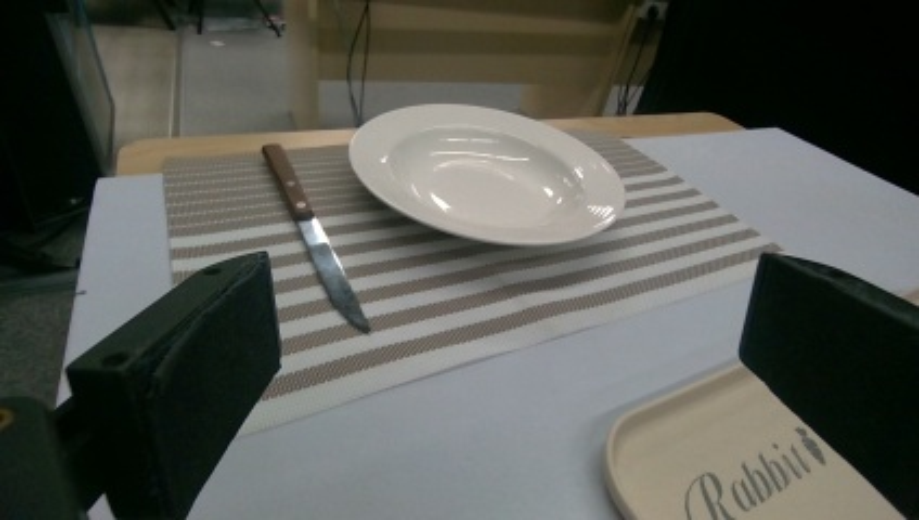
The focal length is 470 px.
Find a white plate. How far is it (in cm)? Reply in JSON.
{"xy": [486, 174], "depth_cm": 40.6}
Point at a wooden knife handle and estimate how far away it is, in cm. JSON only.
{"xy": [276, 157], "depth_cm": 36.3}
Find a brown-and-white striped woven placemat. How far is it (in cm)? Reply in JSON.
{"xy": [467, 300], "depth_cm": 29.1}
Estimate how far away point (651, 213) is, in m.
0.412
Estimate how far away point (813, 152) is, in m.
0.602
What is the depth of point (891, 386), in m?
0.067
